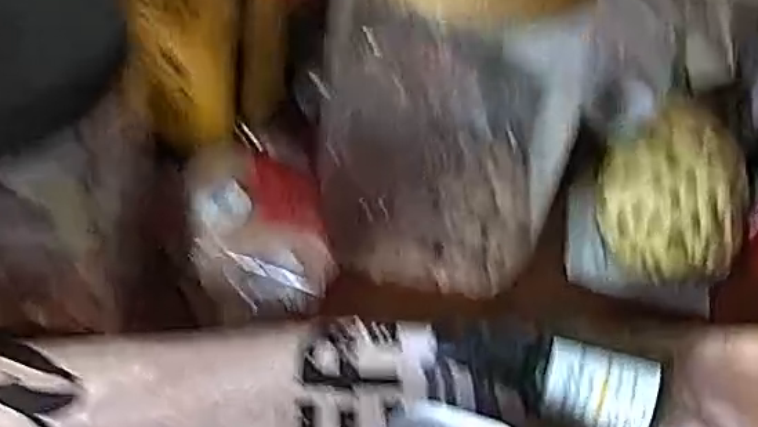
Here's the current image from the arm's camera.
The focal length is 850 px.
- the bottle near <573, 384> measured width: 0.03 meters
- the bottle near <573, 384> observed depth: 0.30 meters
